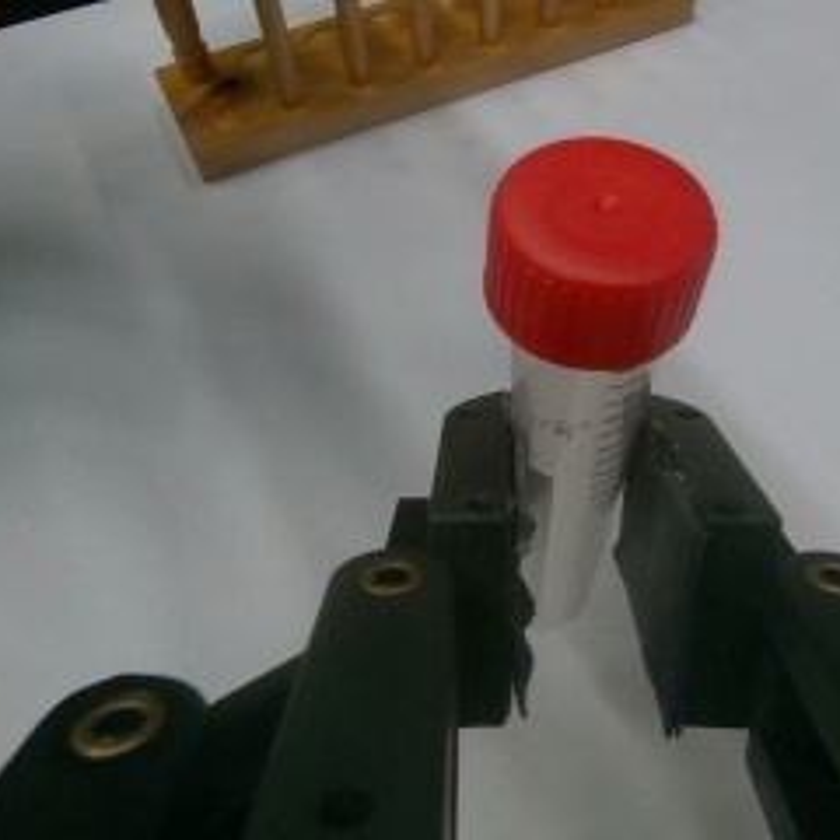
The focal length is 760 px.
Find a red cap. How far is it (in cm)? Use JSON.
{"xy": [603, 236], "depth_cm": 6.4}
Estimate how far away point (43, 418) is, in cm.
24.3
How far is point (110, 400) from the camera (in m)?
0.25
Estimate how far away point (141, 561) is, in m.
0.21
